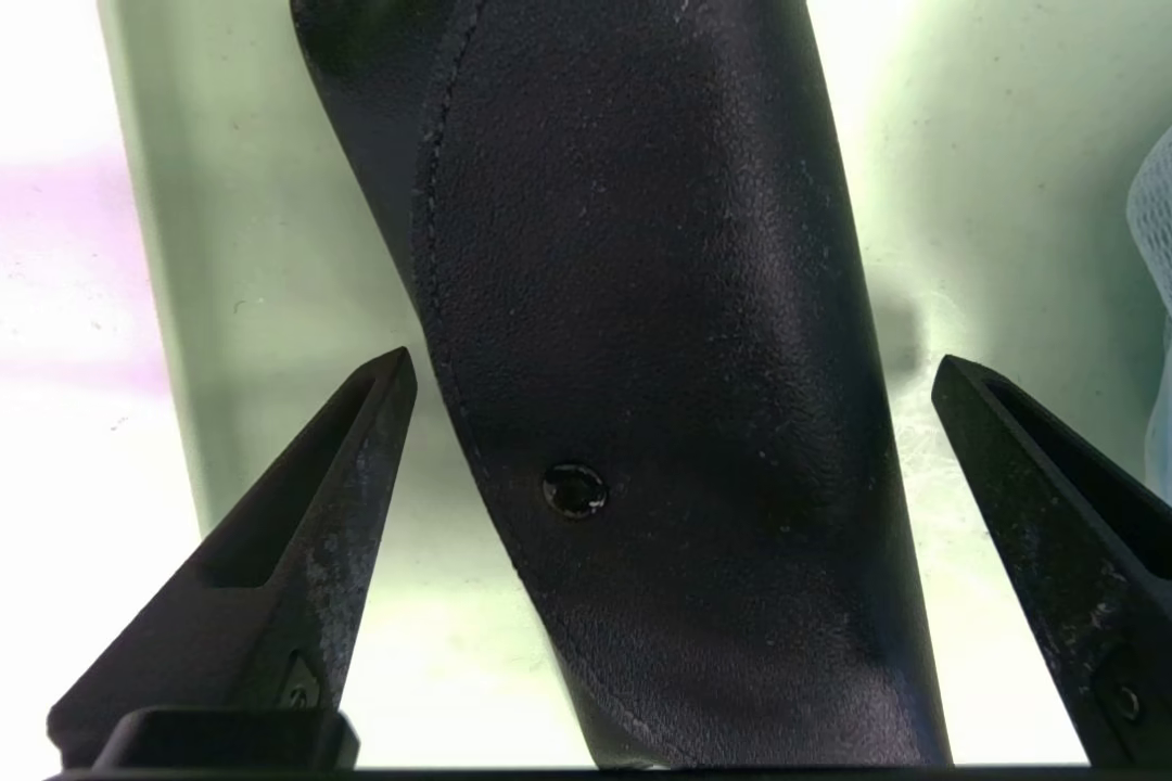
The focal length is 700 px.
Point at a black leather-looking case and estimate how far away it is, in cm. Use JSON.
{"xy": [591, 148], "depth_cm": 9.1}
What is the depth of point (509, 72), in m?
0.090
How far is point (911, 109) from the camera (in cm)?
12.4
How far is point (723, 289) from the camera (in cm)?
9.5
